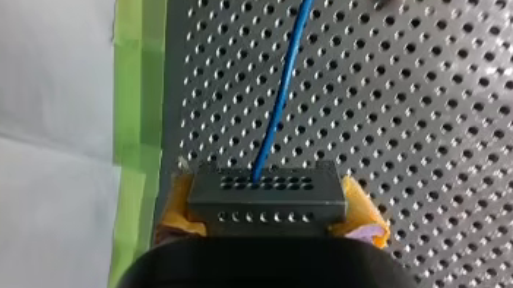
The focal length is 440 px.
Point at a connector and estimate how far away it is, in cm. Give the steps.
Position in the image: (268, 189)
Edge pixels: (189, 198), (344, 198)
Size in pixels = 344 - 189 = 155 px
True size: about 4.0 cm
Distance = focal length * true size / size in pixels = 440 * 4.0 / 155 = 11.4 cm
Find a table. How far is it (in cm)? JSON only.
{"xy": [462, 160], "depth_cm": 37.1}
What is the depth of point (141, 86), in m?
0.419
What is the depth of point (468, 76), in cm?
35.6
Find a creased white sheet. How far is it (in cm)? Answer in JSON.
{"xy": [28, 86], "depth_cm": 44.9}
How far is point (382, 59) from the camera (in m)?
0.368
